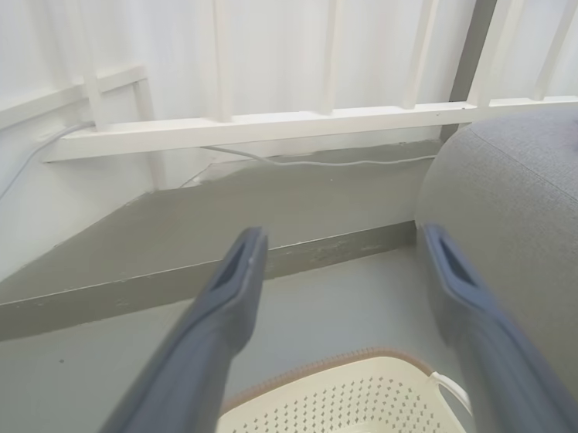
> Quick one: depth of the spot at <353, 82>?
About 922 mm
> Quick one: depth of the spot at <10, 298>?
About 613 mm
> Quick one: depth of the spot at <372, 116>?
About 759 mm
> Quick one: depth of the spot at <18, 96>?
About 555 mm
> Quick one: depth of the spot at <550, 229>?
About 427 mm
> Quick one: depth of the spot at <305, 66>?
About 883 mm
